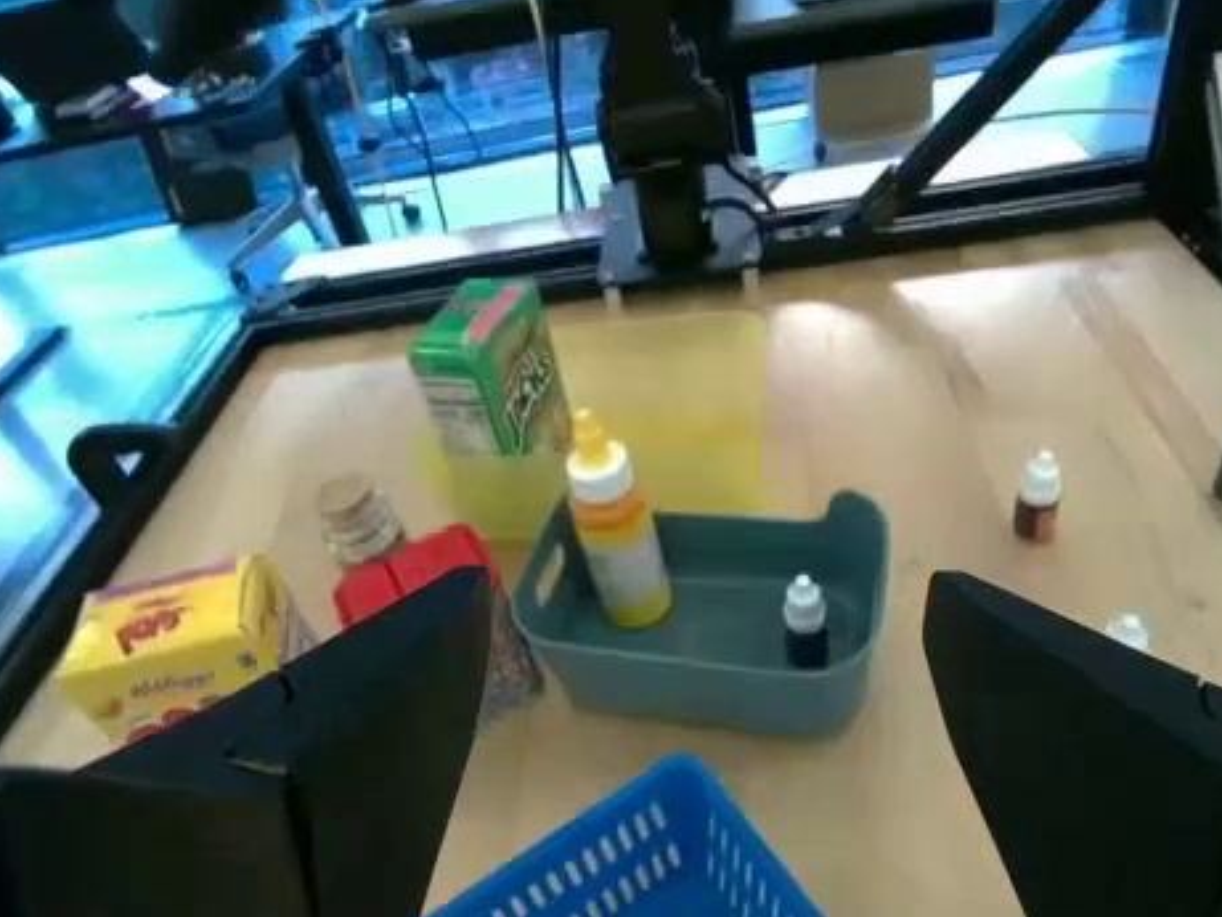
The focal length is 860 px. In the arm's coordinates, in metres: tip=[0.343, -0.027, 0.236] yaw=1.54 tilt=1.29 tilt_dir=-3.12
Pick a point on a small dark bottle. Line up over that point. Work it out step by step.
Small dark bottle: pixel (804, 621)
Spot straight below the gripper: below the picture
Gap right in the picture ~ 0.032 m
Gap up in the picture ~ 0.176 m
Picture right, in the arm's axes = (cos(yaw), sin(yaw)) = (cos(1.54), sin(1.54)) = (0.031, 1.000)
Picture up, in the arm's axes = (-sin(yaw), cos(yaw)) = (-1.000, 0.031)
Move = gap right * picture right + gap up * picture up = 0.032 * (0.031, 1.000) + 0.176 * (-1.000, 0.031) = (-0.175, 0.037) m
Goal = tip + move = (0.343, -0.027) + (-0.175, 0.037) = (0.168, 0.010) m
Distance to move = sqrt((-0.175)**2 + 0.037**2) = 0.179 m
Lined up to begin with (within 0.02 m)? 0.179 >= 0.02, so no
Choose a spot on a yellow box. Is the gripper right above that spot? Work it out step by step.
Yellow box: pixel (170, 637)
Spot straight below the gripper: below the picture
Gap right in the picture ~ -0.194 m
Gap up in the picture ~ 0.127 m
Picture right, in the arm's axes = (cos(yaw), sin(yaw)) = (cos(1.54), sin(1.54)) = (0.031, 1.000)
Picture up, in the arm's axes = (-sin(yaw), cos(yaw)) = (-1.000, 0.031)
Move = gap right * picture right + gap up * picture up = -0.194 * (0.031, 1.000) + 0.127 * (-1.000, 0.031) = (-0.133, -0.190) m
Goal = tip + move = (0.343, -0.027) + (-0.133, -0.190) = (0.210, -0.217) m
Distance to move = sqrt((-0.133)**2 + (-0.190)**2) = 0.232 m
Lined up (within 0.02 m)? 0.232 >= 0.02, so no
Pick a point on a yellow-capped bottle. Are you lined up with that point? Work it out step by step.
Yellow-capped bottle: pixel (613, 531)
Spot straight below the gripper: below the picture
Gap right in the picture ~ -0.045 m
Gap up in the picture ~ 0.210 m
Picture right, in the arm's axes = (cos(yaw), sin(yaw)) = (cos(1.54), sin(1.54)) = (0.031, 1.000)
Picture up, in the arm's axes = (-sin(yaw), cos(yaw)) = (-1.000, 0.031)
Move = gap right * picture right + gap up * picture up = -0.045 * (0.031, 1.000) + 0.210 * (-1.000, 0.031) = (-0.211, -0.038) m
Goal = tip + move = (0.343, -0.027) + (-0.211, -0.038) = (0.132, -0.065) m
Distance to move = sqrt((-0.211)**2 + (-0.038)**2) = 0.214 m
Lined up (within 0.02 m)? 0.214 >= 0.02, so no
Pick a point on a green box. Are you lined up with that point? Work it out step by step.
Green box: pixel (491, 369)
Spot straight below the gripper: below the picture
Gap right in the picture ~ -0.102 m
Gap up in the picture ~ 0.296 m
Picture right, in the arm's axes = (cos(yaw), sin(yaw)) = (cos(1.54), sin(1.54)) = (0.031, 1.000)
Picture up, in the arm's axes = (-sin(yaw), cos(yaw)) = (-1.000, 0.031)
Move = gap right * picture right + gap up * picture up = -0.102 * (0.031, 1.000) + 0.296 * (-1.000, 0.031) = (-0.299, -0.093) m
Goal = tip + move = (0.343, -0.027) + (-0.299, -0.093) = (0.044, -0.120) m
Distance to move = sqrt((-0.299)**2 + (-0.093)**2) = 0.313 m
Lined up (within 0.02 m)? 0.313 >= 0.02, so no
